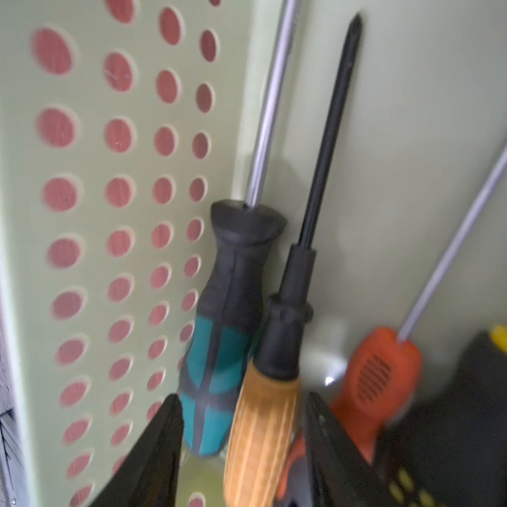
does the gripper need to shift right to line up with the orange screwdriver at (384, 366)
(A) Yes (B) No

A

